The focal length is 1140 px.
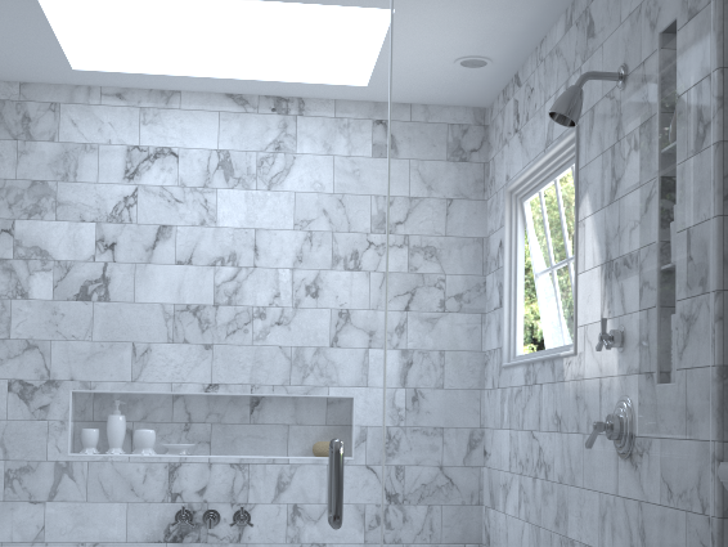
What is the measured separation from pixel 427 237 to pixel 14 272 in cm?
251

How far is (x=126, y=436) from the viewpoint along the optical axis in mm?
6397

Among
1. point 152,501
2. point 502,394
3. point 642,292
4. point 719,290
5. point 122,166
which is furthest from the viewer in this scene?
point 122,166

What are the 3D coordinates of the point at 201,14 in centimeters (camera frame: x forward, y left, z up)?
(760, 106, 168)

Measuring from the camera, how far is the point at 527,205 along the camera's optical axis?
717cm

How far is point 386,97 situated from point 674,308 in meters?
2.77

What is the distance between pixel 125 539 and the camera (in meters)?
6.04

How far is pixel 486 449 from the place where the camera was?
6.64 m

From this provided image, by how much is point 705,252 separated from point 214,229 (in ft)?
9.70

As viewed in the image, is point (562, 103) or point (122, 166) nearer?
point (562, 103)

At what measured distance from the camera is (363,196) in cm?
732

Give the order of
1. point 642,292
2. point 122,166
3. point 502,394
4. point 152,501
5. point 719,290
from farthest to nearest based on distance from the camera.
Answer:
point 122,166 > point 502,394 > point 152,501 > point 642,292 > point 719,290

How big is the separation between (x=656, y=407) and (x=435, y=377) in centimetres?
175

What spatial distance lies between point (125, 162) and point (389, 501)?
8.79ft

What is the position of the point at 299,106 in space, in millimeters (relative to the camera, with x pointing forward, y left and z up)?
(7566, 422, 1089)

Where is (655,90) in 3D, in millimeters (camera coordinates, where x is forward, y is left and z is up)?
(6350, -1615, 1009)

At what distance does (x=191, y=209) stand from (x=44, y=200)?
88 cm

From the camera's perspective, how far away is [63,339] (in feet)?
21.6

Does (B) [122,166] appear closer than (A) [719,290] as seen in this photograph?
No

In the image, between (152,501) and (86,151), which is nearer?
(152,501)

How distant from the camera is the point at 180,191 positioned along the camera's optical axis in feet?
23.4

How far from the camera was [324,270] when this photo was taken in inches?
276

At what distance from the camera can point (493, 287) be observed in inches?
279
